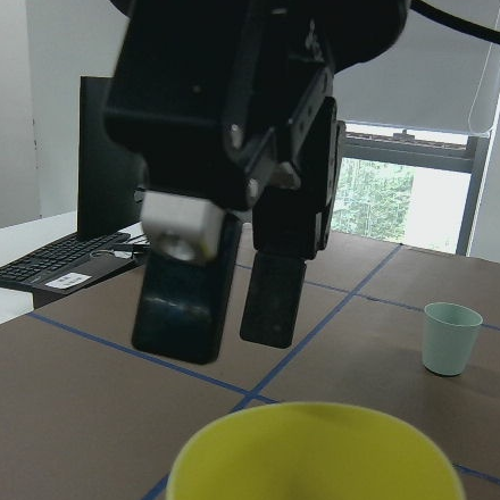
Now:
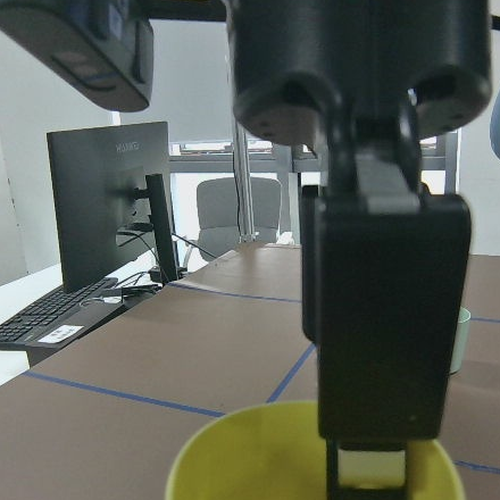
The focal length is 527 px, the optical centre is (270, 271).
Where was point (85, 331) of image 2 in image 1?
[93, 281]
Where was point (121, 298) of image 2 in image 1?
[131, 254]
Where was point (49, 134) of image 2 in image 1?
[83, 78]
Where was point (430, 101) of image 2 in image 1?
moved
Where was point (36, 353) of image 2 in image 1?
[42, 297]
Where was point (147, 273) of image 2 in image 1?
hidden
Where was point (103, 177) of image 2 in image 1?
hidden
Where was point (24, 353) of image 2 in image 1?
[30, 295]
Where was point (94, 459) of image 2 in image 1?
[89, 408]
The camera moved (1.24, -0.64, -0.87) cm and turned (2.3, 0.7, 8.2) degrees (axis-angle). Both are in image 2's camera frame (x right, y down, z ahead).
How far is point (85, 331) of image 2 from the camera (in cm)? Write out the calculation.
Match in image 1: (93, 281)
Lens distortion: small
Corrected for the turn = (93, 281) rotated by (-2.3, -0.7, -8.2) degrees = (90, 328)
Parallax in x = 90 - 85 = 5 px, too small to triangulate
Depth ≈ 104.4 cm
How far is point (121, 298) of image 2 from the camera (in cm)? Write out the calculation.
Match in image 1: (131, 254)
Lens distortion: small
Corrected for the turn = (131, 254) rotated by (-2.3, -0.7, -8.2) degrees = (125, 296)
Parallax in x = 125 - 121 = 4 px, too small to triangulate
Depth ≈ 124.3 cm
